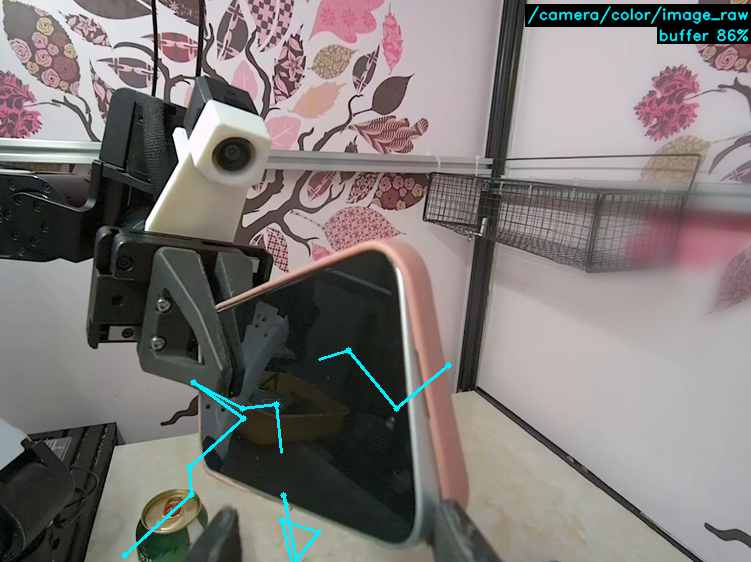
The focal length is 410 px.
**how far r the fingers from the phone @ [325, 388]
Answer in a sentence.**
From the fingertips, the distance to the phone @ [325, 388] comes to 1.5 inches.

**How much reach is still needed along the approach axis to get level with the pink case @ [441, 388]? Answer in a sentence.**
The axial distance from the jaws to the pink case @ [441, 388] is 0.6 inches.

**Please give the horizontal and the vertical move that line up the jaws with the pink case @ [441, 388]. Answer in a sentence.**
For the TCP to aim directly at the pink case @ [441, 388], the required in-plane correction is 1.0 inches right and 1.0 inches up.

